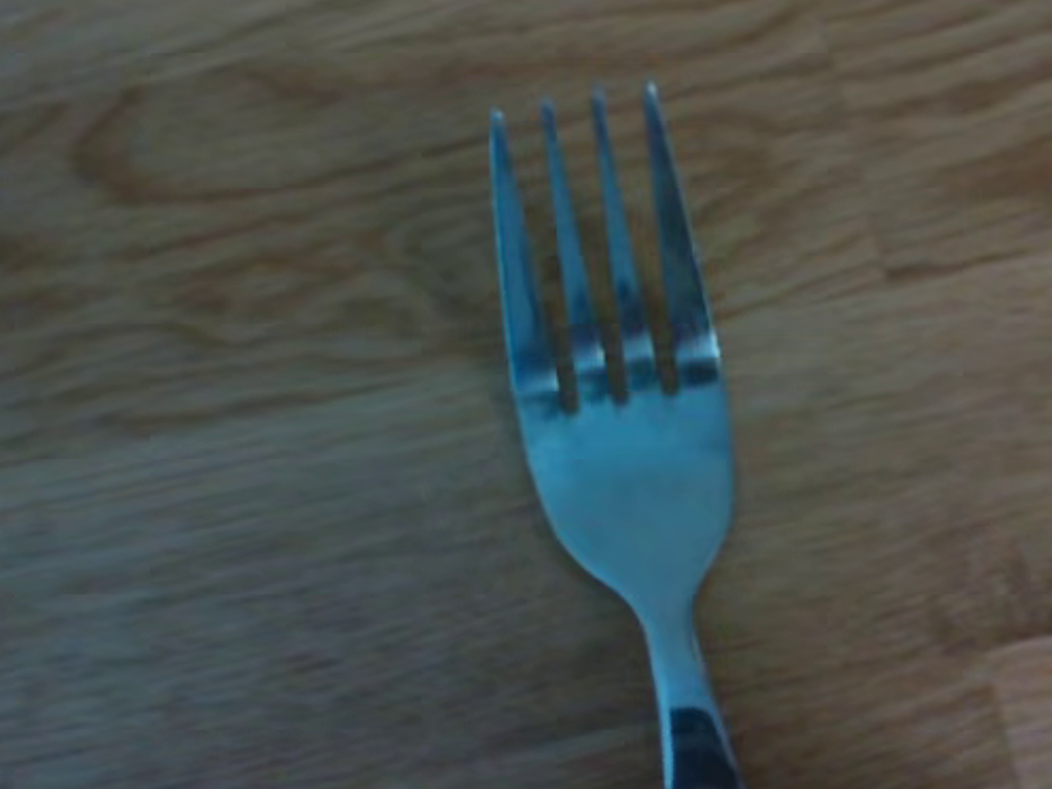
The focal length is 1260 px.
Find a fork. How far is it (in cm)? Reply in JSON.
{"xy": [619, 466], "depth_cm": 16.2}
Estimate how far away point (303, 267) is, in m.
0.169
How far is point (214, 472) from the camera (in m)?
0.164
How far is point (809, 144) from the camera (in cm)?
17.3
